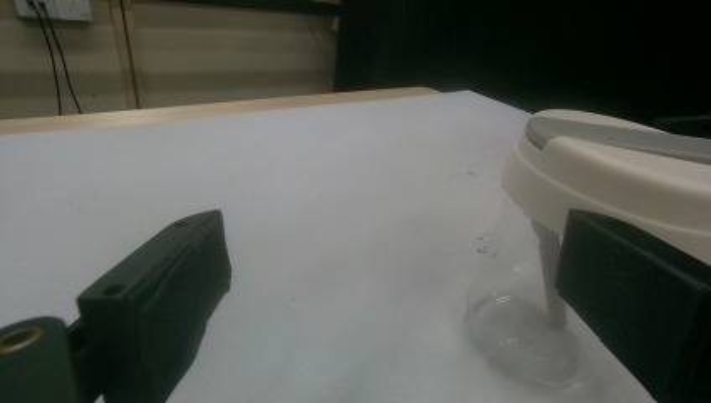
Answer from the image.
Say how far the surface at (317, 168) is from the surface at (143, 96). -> 132.9 cm
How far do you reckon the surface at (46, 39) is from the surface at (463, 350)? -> 143.3 cm
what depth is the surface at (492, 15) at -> 92.9 cm
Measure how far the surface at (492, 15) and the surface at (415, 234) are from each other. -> 88.2 cm
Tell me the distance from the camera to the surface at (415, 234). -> 27.1 cm
